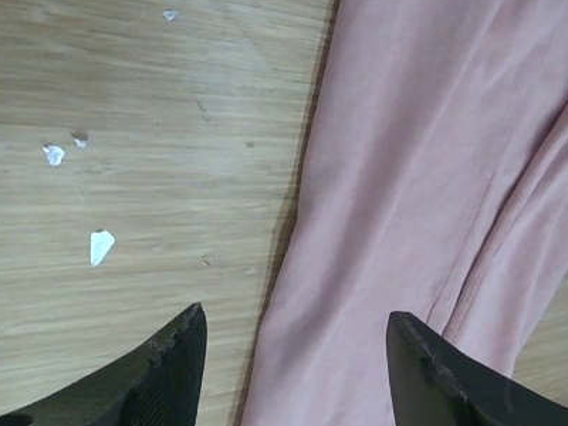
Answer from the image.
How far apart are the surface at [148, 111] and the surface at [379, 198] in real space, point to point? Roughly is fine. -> It's about 4 inches.
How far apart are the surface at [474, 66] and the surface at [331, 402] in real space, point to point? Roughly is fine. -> It's about 8 inches.
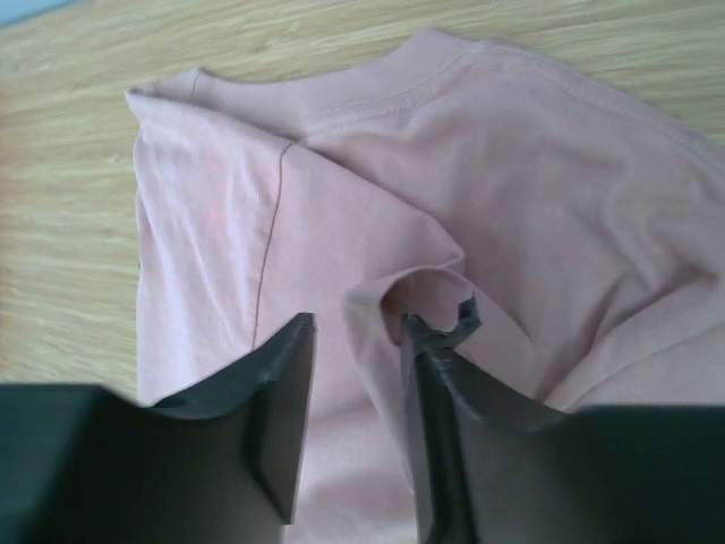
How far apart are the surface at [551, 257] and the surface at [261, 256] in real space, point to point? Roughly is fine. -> It's about 5 inches.
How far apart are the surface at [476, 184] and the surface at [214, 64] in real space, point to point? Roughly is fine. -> It's about 6 inches.
